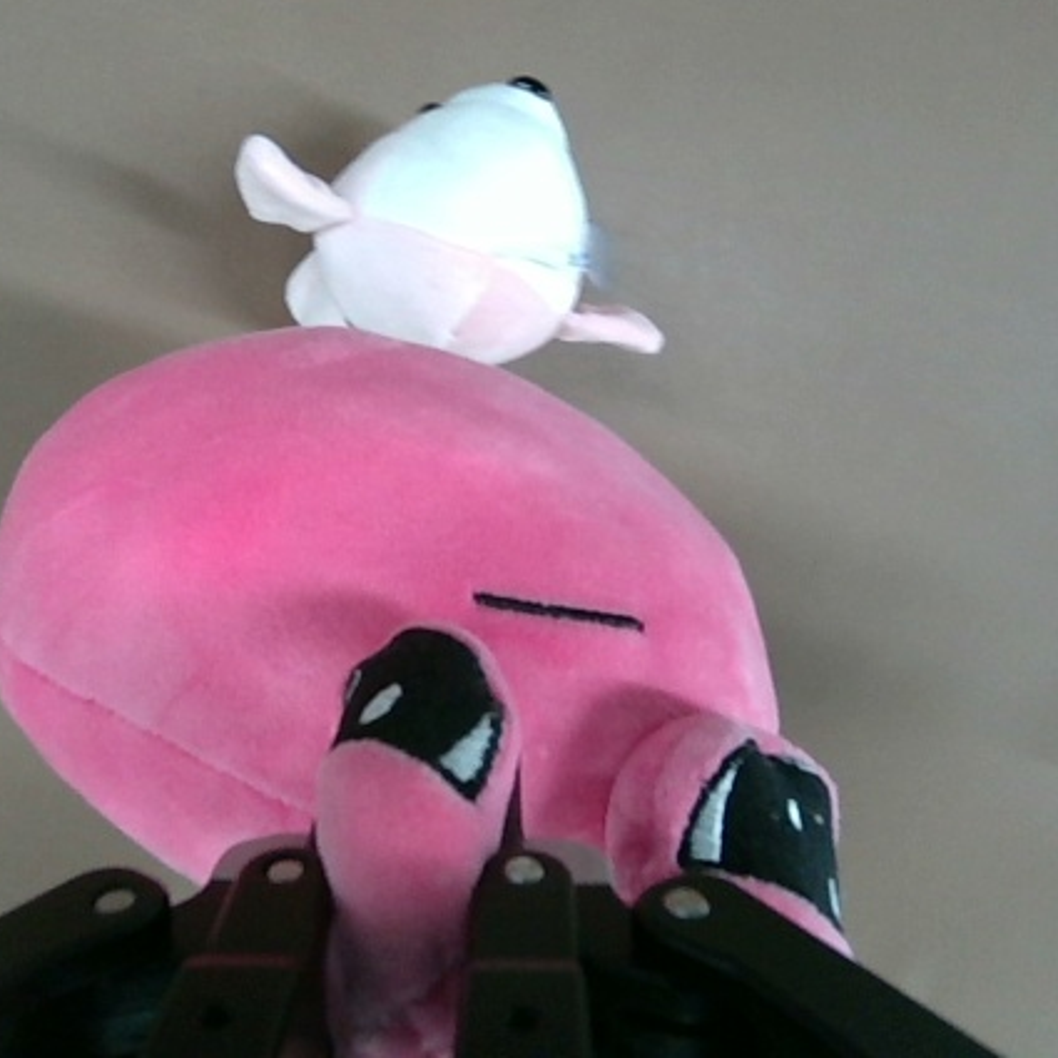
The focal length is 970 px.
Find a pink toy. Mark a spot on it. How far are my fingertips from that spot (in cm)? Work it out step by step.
Where the fingertips would meet: pixel (427, 836), depth ≈ 16.4 cm
Pink toy: pixel (327, 578), depth ≈ 17.5 cm
Ahead = object depth − fingertip depth = 17.5 − 16.4 = 1.1 cm
Right of the fingertips ≈ -1.9 cm
Down from the fingertips ≈ -4.3 cm
Straight-line distance = √(ahead² + right² + down²) = √(1.1² + (-1.9)² + (-4.3)²) = 4.8 cm
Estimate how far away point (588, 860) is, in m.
0.142
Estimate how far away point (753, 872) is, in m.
0.135
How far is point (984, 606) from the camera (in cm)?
65.9
